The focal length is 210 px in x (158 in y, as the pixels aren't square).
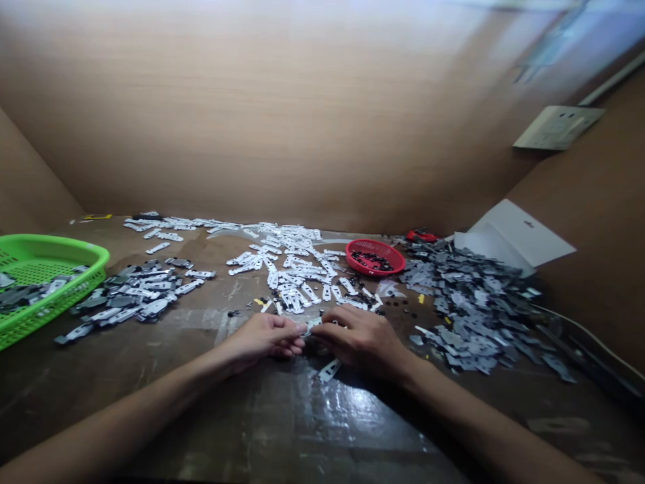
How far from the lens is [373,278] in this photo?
0.524 metres

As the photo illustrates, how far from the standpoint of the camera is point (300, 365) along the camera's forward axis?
31.9 cm

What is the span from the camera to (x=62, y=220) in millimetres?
512

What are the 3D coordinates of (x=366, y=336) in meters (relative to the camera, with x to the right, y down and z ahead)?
(0.052, 0.157, 0.279)

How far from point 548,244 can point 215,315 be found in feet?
2.358

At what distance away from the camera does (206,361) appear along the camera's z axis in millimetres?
230

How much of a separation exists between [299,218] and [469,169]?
446mm

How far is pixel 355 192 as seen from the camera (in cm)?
59.4

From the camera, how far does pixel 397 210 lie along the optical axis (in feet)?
2.145

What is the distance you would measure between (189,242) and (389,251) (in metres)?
0.542

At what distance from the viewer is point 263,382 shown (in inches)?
11.38

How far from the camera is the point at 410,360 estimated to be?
11.64 inches

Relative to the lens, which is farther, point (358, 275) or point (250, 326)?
point (358, 275)

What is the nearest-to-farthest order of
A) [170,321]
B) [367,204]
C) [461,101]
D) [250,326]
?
[250,326], [170,321], [461,101], [367,204]

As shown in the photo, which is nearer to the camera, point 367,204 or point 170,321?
point 170,321

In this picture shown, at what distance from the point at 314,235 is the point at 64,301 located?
56.7cm

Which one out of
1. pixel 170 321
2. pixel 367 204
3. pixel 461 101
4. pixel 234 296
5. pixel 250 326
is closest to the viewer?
pixel 250 326

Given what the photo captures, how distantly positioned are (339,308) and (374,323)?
50mm

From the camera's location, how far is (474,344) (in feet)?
1.305

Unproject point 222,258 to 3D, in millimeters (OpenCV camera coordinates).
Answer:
(-244, 53, 485)

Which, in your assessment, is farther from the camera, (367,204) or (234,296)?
(367,204)

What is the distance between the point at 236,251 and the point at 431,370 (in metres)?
0.460

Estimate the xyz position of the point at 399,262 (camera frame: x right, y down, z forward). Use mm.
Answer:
(182, 66, 549)
